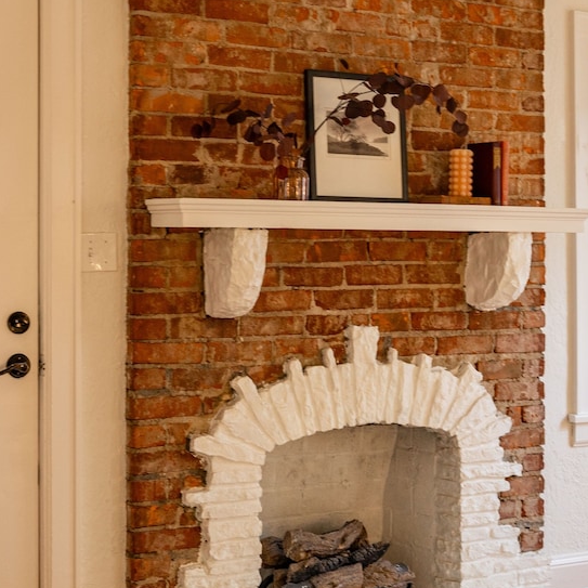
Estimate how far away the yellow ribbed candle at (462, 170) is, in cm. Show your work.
Endpoints: (460, 148), (460, 198)
Actual span ≈ 16.1 cm
Span in the image = 198 - 148 = 50 px
Focal length ≈ 1090 px
Distance from the camera = focal length * actual span / span in the image = 1090 * 16.1 / 50 = 351.0 cm
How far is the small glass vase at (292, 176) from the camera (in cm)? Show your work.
Endpoints: (298, 156), (298, 201)
Actual span ≈ 13.2 cm
Span in the image = 201 - 156 = 45 px
Distance from the camera = focal length * actual span / span in the image = 1090 * 13.2 / 45 = 319.7 cm
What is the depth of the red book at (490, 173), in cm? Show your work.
Endpoints: (489, 141), (495, 205)
Actual span ≈ 20.8 cm
Span in the image = sqrt((495 - 489)^2 + (205 - 141)^2) = 64 px
Distance from the camera = focal length * actual span / span in the image = 1090 * 20.8 / 64 = 354.2 cm
